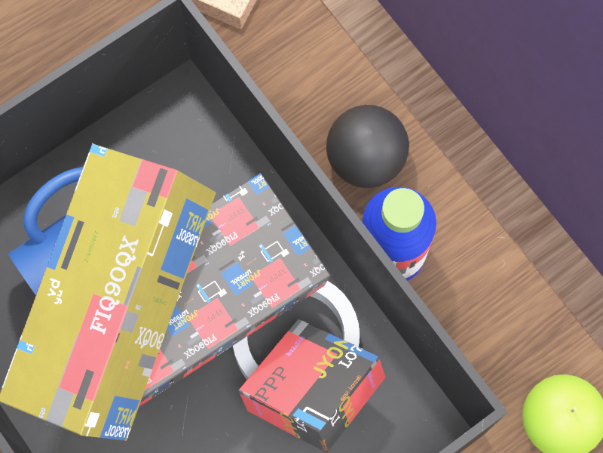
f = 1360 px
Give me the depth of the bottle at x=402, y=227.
The camera sees the bottle at x=402, y=227 at a depth of 982 millimeters.
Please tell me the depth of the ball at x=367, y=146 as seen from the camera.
From where the picture was taken, the ball at x=367, y=146 is about 1060 millimeters away.
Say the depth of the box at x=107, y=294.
The box at x=107, y=294 lies at roughly 913 millimeters from the camera.
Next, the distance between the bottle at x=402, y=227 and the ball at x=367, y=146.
A straight line from the bottle at x=402, y=227 to the ball at x=367, y=146 would be 103 millimeters long.
